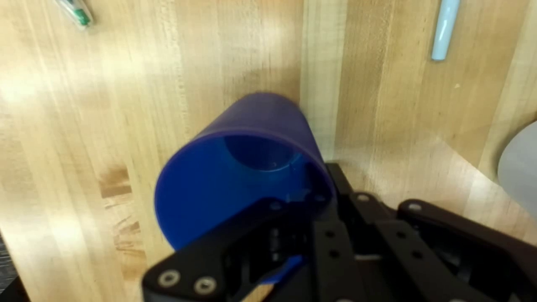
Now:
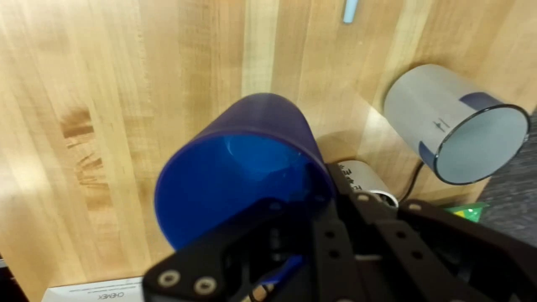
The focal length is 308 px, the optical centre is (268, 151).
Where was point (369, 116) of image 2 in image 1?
[475, 184]
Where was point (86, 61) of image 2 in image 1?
[126, 116]
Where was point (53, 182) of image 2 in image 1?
[90, 245]
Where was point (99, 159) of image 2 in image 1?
[136, 223]
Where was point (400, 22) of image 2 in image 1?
[519, 56]
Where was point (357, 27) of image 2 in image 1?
[452, 66]
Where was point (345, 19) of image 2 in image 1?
[435, 55]
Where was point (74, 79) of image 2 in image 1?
[113, 135]
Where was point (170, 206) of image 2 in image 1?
moved
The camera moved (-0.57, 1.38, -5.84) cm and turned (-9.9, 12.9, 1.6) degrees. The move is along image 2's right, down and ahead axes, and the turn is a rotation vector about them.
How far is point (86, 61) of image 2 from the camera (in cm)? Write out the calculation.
In image 1: (126, 116)
Lens distortion: small
Without the rotation = (126, 116) rotated by (9.9, -12.9, -1.6) degrees = (20, 56)
Shift in x = 20 - 86 = -66 px
Pixels from centre = 20 - 268 = -248 px
Depth = (focal length × move right - pixels from centre × move ahead) / shift = (308 × (-0.57) - (-248) × (-5.84)) / (-66) = (-175.56 - 1448.32) / (-66) = -1623.88 / (-66) = 24.6 cm
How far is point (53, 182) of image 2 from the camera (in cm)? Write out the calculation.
In image 1: (90, 245)
Lens distortion: small
Without the rotation = (90, 245) rotated by (9.9, -12.9, -1.6) degrees = (-5, 207)
Shift in x = -5 - 53 = -58 px
Pixels from centre = -5 - 268 = -273 px
Depth = (focal length × move right - pixels from centre × move ahead) / shift = (308 × (-0.57) - (-273) × (-5.84)) / (-58) = (-175.56 - 1594.32) / (-58) = -1769.88 / (-58) = 30.5 cm
